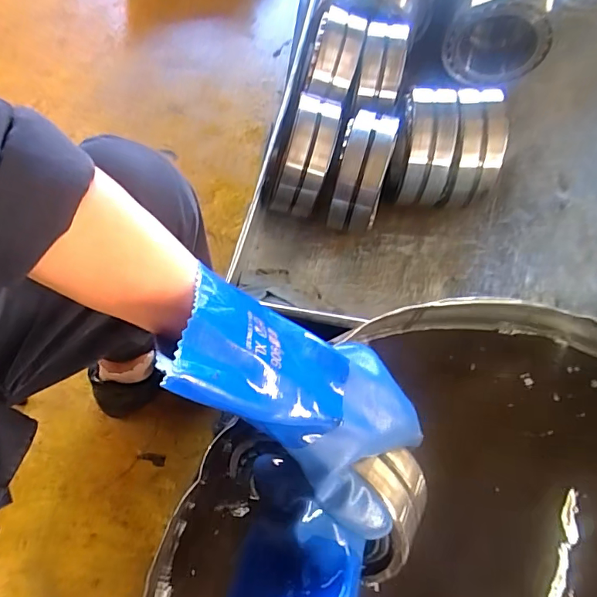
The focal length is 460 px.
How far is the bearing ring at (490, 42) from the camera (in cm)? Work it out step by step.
Edge pixels: (442, 42), (551, 42)
True size ≈ 17.3 cm
Size in pixels = 551 − 442 = 109 px
Depth = focal length × true size / size in pixels = 460 × 17.3 / 109 = 73.0 cm
